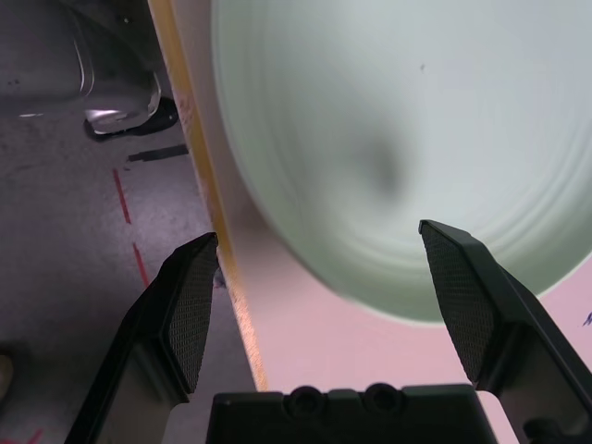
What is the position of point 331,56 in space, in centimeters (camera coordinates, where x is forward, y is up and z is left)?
(13.4, 6.1, -1.5)

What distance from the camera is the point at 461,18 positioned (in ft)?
0.475

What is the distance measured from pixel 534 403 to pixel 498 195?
113 mm

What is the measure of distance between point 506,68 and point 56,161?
97.5 centimetres

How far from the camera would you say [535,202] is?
17.3cm

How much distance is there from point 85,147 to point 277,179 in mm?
904

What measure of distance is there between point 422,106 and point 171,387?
134 mm

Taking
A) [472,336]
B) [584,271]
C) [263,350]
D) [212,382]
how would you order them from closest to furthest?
[472,336]
[263,350]
[584,271]
[212,382]

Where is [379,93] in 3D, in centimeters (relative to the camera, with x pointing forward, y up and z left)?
(14.2, 5.0, -3.4)

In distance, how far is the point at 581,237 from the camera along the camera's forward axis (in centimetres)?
18.3

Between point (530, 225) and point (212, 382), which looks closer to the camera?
point (530, 225)

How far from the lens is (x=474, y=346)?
90 millimetres

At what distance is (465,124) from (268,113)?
8.6 cm

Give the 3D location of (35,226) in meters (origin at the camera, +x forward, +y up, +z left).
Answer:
(0.889, -0.012, 0.635)

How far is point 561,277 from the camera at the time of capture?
0.184 m

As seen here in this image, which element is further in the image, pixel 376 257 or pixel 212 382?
pixel 212 382

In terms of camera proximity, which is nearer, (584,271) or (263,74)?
(263,74)

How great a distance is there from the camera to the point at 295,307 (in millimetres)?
149

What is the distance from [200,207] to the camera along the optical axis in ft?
3.225

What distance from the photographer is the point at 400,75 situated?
142 mm

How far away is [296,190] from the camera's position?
5.50 inches

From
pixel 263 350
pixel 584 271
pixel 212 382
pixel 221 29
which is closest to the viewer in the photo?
pixel 221 29

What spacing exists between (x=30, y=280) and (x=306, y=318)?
102.3 centimetres
